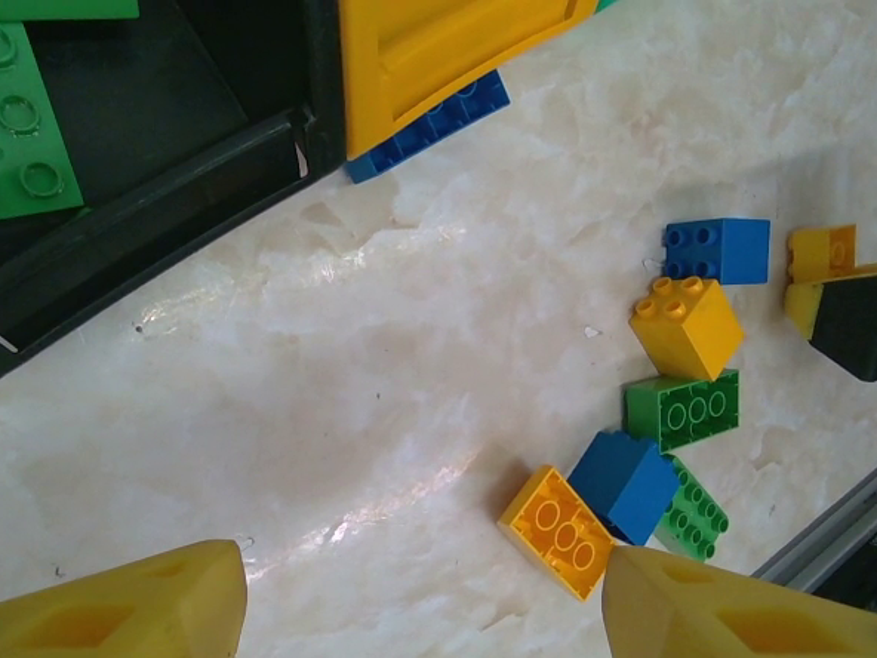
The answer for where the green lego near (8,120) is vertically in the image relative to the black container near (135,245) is up.
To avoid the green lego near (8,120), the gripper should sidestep right.
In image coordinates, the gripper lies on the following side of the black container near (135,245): right.
